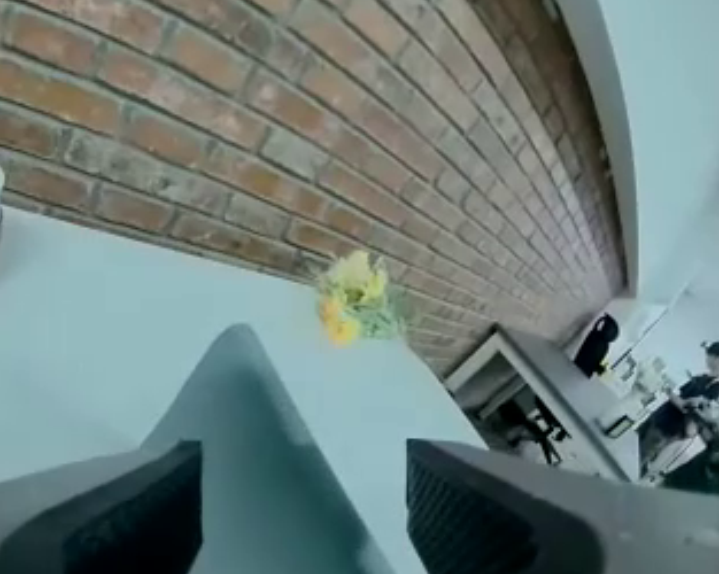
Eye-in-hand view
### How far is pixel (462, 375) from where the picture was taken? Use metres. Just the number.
1.485

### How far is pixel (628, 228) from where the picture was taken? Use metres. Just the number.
1.359

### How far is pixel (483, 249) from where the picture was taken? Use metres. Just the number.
0.978

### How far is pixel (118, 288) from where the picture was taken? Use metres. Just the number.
0.288

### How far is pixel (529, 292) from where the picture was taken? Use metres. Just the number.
1.397

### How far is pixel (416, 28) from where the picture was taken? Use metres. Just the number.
0.467

